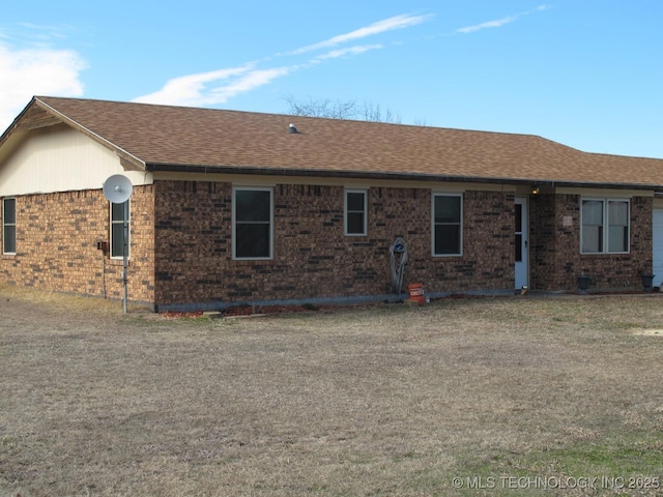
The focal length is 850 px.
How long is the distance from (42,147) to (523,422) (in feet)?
52.3

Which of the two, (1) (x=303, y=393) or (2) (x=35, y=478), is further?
(1) (x=303, y=393)

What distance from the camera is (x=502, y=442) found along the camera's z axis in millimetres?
6473

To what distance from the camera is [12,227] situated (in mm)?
22125

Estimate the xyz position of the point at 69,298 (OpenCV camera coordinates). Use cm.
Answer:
(-561, 108, 1830)

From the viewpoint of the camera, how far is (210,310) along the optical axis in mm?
16047

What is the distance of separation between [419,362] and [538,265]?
1126 centimetres

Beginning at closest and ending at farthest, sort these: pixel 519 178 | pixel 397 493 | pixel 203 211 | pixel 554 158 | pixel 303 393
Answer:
pixel 397 493, pixel 303 393, pixel 203 211, pixel 519 178, pixel 554 158

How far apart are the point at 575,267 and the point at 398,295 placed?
5151 millimetres

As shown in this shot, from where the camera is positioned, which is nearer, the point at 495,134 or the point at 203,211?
the point at 203,211

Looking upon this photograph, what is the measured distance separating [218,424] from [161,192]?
9.10 meters

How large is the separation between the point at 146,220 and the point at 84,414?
873cm

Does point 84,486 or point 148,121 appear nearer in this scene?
point 84,486

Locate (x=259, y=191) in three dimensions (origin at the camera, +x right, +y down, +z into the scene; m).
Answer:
(-1.40, -1.12, 16.66)

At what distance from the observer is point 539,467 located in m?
5.82

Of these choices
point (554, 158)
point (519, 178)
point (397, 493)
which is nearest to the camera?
point (397, 493)

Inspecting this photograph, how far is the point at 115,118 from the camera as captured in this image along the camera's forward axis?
1825cm

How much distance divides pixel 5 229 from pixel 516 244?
43.1 feet

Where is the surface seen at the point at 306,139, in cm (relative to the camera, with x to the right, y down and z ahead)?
(-58, -252, 1966)

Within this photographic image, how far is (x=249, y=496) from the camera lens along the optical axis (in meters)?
5.26

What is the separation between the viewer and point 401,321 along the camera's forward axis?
14.7m

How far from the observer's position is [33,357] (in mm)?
10594

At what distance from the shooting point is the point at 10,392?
8352mm
